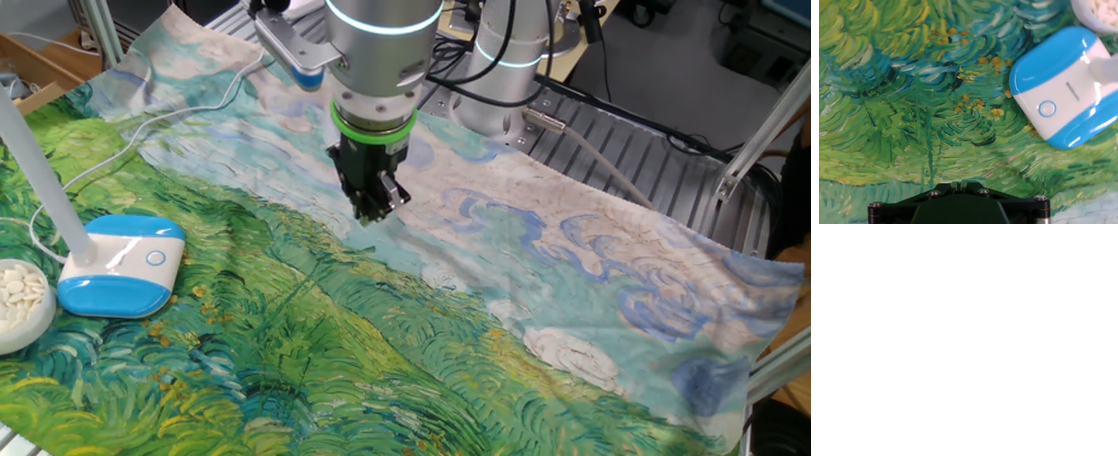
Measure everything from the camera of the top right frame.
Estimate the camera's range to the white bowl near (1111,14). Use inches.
17 in
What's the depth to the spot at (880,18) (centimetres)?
43 cm
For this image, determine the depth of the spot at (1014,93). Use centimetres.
45 cm
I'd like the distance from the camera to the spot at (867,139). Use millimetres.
451 mm
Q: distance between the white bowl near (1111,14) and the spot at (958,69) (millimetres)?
241 mm
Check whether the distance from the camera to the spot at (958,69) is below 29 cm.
No
